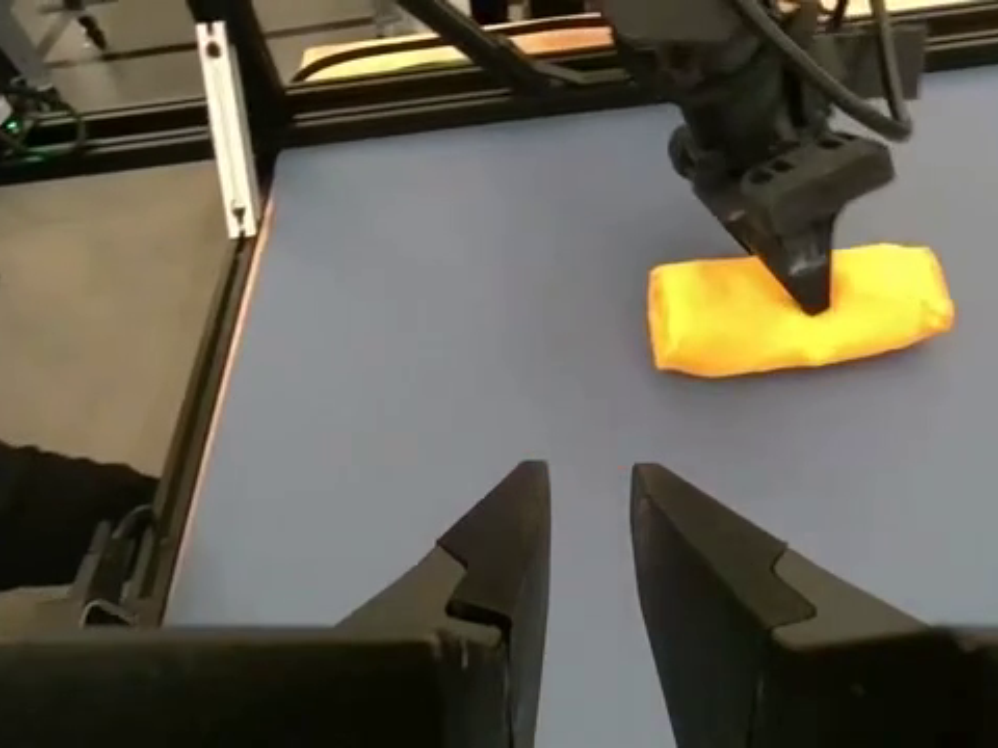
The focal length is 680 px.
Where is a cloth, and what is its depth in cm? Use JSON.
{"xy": [728, 323], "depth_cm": 36.8}
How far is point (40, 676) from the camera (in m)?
0.035
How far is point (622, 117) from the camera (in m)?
0.593
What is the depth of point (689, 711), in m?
0.079
